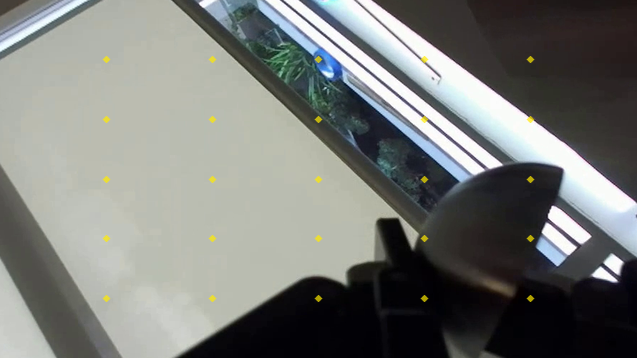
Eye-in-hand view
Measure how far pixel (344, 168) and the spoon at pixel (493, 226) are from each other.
92.5 cm.

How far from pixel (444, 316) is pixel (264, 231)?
89.2 cm.

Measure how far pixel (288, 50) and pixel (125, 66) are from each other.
50.6 cm.

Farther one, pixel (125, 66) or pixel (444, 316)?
Pixel (125, 66).

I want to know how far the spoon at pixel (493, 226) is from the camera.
13.4 cm.

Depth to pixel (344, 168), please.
105.9 cm.

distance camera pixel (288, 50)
156.7 cm.

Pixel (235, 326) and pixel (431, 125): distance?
116.9 cm.

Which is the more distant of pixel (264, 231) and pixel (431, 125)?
Pixel (431, 125).

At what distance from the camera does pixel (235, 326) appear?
10.7 cm.

